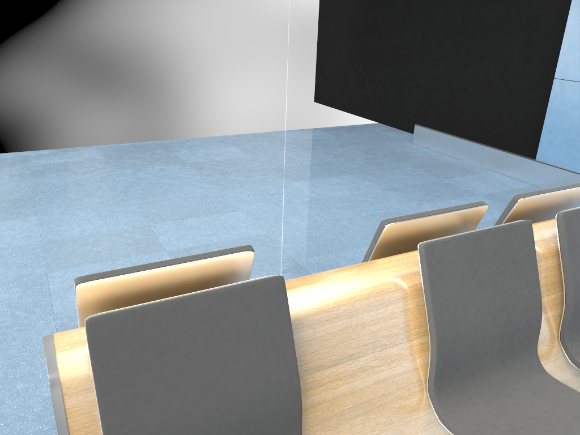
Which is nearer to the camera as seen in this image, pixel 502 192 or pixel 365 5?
pixel 502 192

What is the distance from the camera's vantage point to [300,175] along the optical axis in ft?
16.7

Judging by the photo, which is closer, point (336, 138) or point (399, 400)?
point (399, 400)

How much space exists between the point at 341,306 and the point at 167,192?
330cm

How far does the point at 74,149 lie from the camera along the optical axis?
18.6ft

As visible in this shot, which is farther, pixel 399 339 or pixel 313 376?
pixel 399 339

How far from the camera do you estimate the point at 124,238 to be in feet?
11.7

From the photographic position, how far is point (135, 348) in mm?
1140

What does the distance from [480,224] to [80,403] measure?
3.54m

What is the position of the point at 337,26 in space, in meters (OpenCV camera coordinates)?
(0.78, -3.14, 8.29)

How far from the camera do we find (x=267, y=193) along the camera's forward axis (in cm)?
454

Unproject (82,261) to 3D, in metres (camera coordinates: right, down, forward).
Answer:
(-1.33, 0.28, 3.23)

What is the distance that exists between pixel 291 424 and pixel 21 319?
1.90m

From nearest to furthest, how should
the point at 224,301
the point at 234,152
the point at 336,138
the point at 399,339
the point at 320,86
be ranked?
the point at 224,301, the point at 399,339, the point at 234,152, the point at 336,138, the point at 320,86

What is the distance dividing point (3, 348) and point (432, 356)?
1999mm

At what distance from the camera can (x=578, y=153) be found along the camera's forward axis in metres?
4.63

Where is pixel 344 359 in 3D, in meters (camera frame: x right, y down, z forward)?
(0.16, 0.42, 1.47)

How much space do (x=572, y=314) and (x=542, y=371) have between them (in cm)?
25

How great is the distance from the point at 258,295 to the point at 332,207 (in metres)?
3.06

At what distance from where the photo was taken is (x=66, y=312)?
2684mm

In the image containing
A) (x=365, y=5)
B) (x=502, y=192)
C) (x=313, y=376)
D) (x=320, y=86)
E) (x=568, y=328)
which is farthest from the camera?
(x=320, y=86)

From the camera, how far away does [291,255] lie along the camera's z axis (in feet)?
11.2

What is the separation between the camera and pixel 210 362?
1.22 metres
